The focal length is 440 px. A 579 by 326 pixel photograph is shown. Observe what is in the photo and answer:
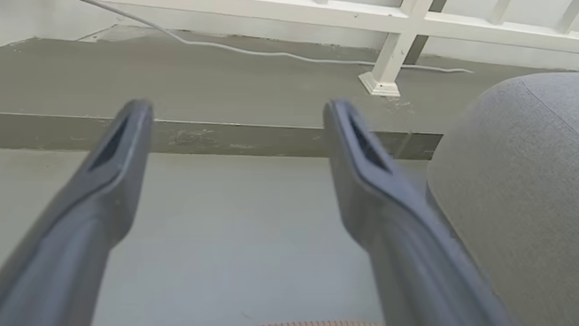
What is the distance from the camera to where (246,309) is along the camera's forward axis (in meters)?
0.602

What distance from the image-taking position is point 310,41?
105.3 centimetres

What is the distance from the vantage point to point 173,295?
0.582 metres

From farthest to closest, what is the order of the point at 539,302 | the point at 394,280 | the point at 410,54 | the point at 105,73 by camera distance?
the point at 410,54, the point at 105,73, the point at 539,302, the point at 394,280

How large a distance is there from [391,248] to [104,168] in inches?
2.20

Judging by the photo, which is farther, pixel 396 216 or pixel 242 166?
pixel 242 166

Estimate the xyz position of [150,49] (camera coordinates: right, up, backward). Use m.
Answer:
(-0.287, 0.233, -0.844)

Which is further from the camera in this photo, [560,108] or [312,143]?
[312,143]

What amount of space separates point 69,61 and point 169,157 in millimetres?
266

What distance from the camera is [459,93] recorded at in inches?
41.74

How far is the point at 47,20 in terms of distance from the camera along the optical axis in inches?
30.20

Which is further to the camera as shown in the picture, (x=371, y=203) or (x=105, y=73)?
(x=105, y=73)

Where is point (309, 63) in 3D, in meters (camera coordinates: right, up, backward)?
(0.045, 0.225, -0.972)

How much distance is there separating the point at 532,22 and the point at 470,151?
1.904ft

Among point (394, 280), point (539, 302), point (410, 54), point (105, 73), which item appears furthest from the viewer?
point (410, 54)

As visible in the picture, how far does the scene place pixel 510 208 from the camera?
1.884 feet

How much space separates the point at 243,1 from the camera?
71.8cm

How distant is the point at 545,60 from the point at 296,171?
87.8cm

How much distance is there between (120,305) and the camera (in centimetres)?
55.1

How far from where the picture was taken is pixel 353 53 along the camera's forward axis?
1070 millimetres

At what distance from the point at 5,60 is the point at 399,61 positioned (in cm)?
77.3

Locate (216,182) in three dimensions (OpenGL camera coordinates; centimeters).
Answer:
(-12.4, -3.3, -73.8)

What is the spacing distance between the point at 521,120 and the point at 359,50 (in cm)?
57.2
